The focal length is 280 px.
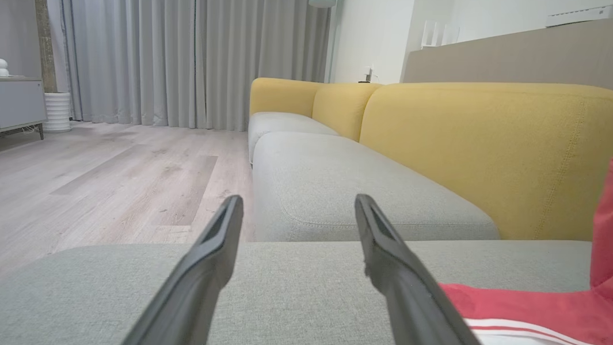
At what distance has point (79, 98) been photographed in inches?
119.68

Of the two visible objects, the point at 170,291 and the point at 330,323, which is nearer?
the point at 170,291

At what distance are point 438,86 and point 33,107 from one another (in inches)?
108.84

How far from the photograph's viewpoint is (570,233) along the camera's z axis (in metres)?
0.650

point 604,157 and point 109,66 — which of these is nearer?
point 604,157

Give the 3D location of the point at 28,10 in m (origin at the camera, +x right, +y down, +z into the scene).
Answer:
(-2.442, -1.431, 2.309)

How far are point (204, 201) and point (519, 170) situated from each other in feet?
4.131

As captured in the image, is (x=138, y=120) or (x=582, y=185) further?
(x=138, y=120)

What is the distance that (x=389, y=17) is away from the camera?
2014 mm

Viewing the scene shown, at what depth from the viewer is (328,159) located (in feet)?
3.180

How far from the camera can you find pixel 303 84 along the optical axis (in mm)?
2757

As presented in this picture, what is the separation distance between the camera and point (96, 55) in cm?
297.5

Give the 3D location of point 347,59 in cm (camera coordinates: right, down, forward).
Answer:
(40.1, -111.9, 282.5)

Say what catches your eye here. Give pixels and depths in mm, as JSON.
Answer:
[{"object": "yellow backrest", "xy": [505, 154], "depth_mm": 737}, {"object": "curtains", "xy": [189, 44], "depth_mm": 3160}]

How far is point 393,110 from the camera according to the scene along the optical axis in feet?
4.363

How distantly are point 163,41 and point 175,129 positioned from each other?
965 millimetres

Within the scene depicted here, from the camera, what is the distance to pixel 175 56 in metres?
3.160

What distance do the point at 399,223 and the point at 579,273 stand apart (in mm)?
294
